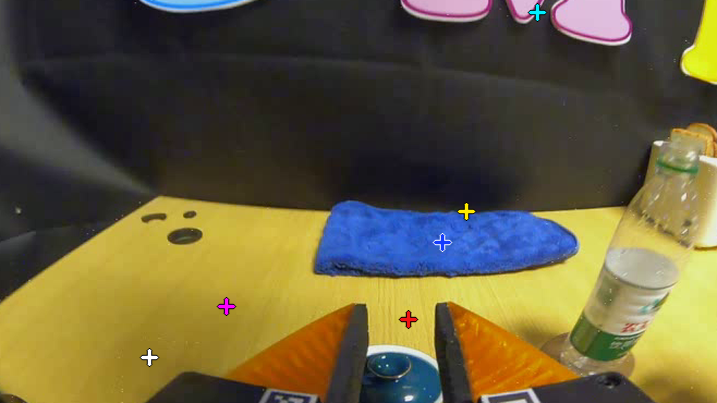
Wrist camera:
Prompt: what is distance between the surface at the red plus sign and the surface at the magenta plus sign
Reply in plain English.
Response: distance from the surface at the red plus sign to the surface at the magenta plus sign is roughly 188 mm

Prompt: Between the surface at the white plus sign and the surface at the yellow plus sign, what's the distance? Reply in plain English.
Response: The distance from the surface at the white plus sign to the surface at the yellow plus sign is 488 mm.

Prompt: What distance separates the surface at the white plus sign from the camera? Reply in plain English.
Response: Relative to the camera, the surface at the white plus sign sits at a depth of 244 mm.

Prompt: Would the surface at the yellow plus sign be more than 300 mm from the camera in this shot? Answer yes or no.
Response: Yes.

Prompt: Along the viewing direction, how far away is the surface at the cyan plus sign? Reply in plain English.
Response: Measured from the camera, the surface at the cyan plus sign is 340 mm away.

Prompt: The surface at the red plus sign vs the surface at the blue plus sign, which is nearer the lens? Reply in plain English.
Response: In the comparison between the surface at the red plus sign and the surface at the blue plus sign, the closer to the camera is the surface at the red plus sign.

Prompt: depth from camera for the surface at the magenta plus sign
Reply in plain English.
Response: The surface at the magenta plus sign appears at a camera distance of 336 mm.

